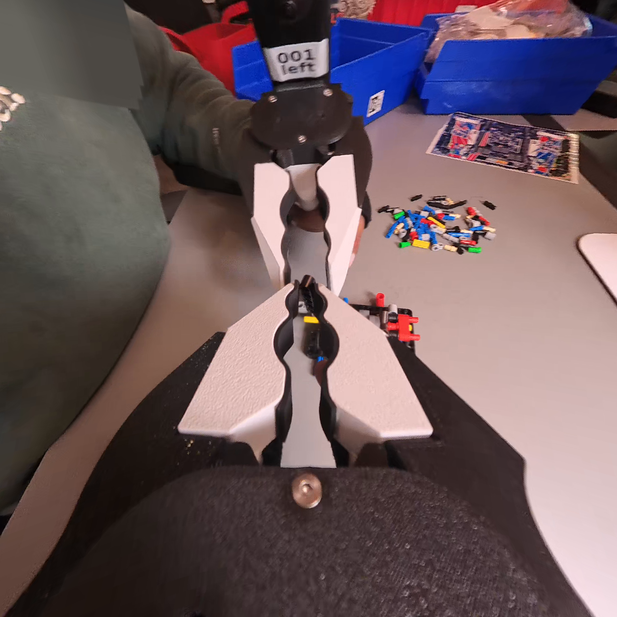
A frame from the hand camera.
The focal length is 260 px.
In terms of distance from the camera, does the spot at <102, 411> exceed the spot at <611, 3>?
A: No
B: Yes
A
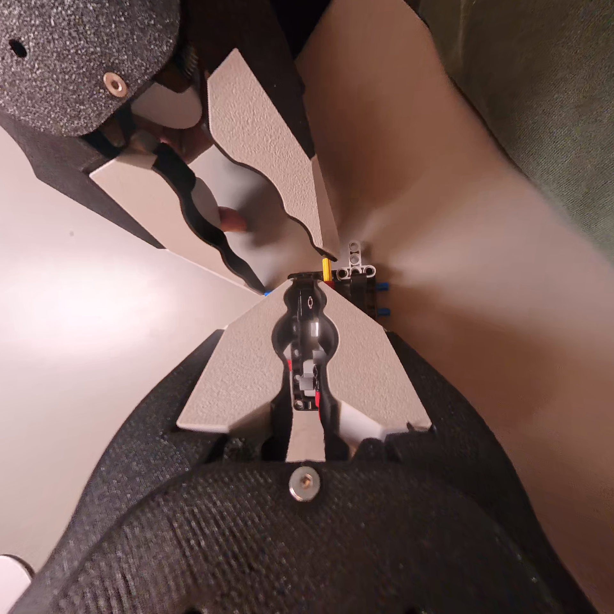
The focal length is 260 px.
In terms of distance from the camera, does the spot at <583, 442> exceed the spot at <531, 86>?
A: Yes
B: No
A
